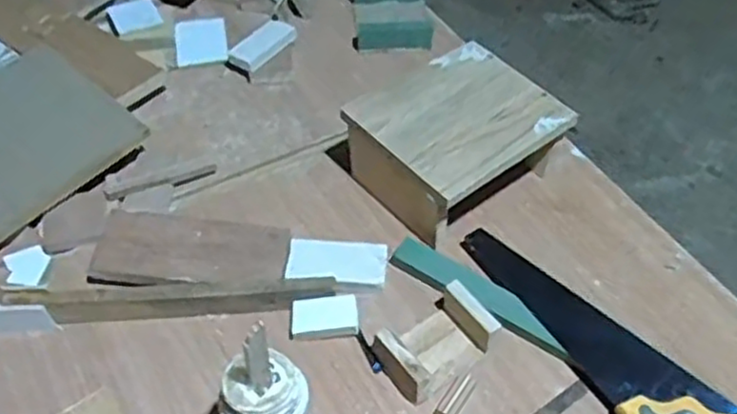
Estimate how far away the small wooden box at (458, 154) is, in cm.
89.9
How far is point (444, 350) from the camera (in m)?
0.748
